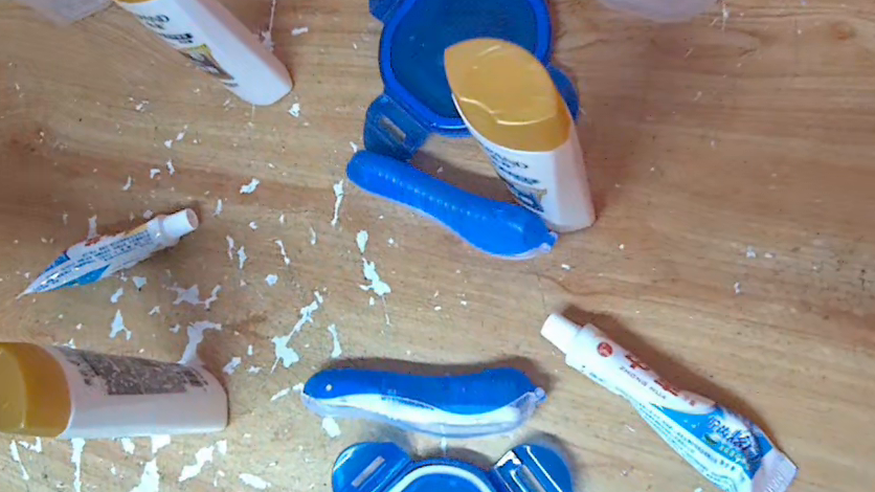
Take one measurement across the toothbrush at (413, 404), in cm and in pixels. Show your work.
Actual size ≈ 10.7 cm
Edge pixels: (305, 404), (542, 404)
Apparent size = 542 - 305 = 237 px
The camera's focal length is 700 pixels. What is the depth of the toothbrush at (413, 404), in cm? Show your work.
Depth = focal length * actual size / apparent size = 700 * 10.7 / 237 = 31.6 cm
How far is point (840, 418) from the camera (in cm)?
26.2
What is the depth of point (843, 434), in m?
0.260
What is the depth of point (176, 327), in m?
0.366
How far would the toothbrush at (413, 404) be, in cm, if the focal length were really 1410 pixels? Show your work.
Depth = focal length * actual size / apparent size = 1410 * 10.7 / 237 = 63.7 cm
